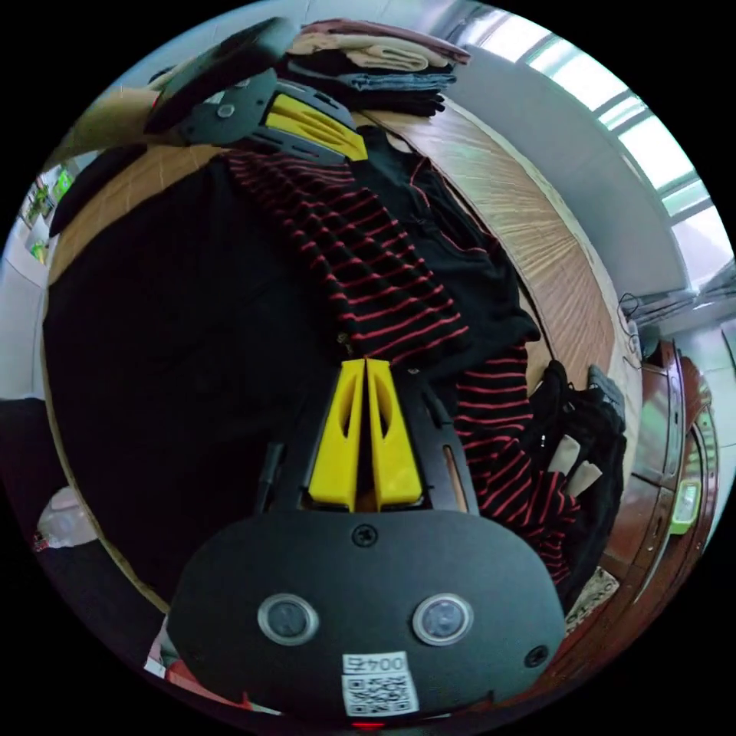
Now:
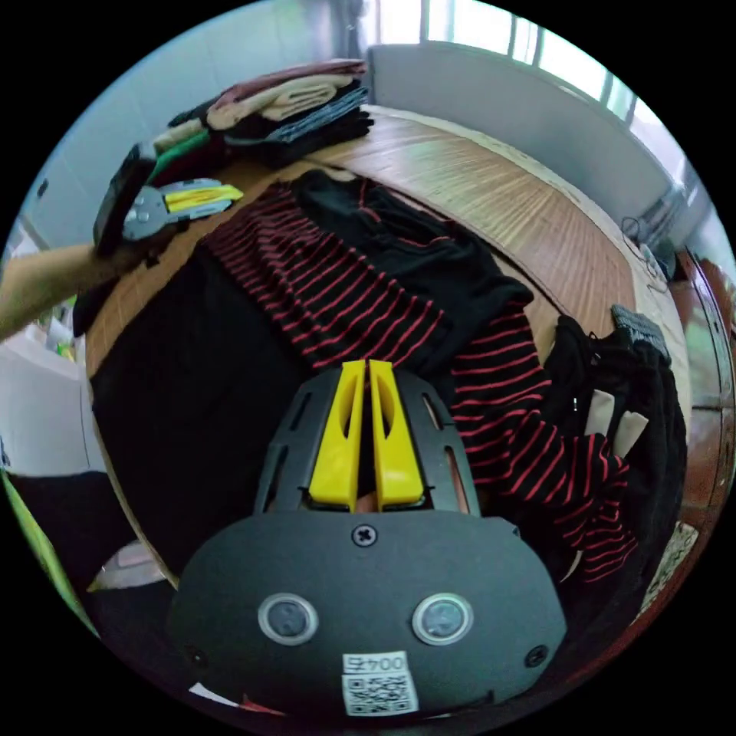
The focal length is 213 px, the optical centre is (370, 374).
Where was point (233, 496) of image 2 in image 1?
[193, 467]
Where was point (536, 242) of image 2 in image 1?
[551, 286]
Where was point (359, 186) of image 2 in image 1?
[415, 163]
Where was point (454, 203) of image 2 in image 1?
[495, 219]
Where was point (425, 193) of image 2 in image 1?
[472, 197]
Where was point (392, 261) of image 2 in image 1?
[429, 252]
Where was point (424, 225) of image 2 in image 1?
[468, 229]
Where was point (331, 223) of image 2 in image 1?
[378, 186]
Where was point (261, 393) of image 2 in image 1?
[251, 351]
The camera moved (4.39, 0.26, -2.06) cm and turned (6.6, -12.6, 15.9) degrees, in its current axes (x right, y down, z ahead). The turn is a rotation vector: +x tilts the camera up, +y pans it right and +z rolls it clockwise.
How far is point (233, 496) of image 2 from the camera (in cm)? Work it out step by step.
In image 1: (193, 467)
Lens distortion: too large to triangulate
Estimated depth ≈ 14.8 cm
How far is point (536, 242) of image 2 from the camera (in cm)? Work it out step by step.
In image 1: (551, 286)
Lens distortion: too large to triangulate
Estimated depth ≈ 22.7 cm
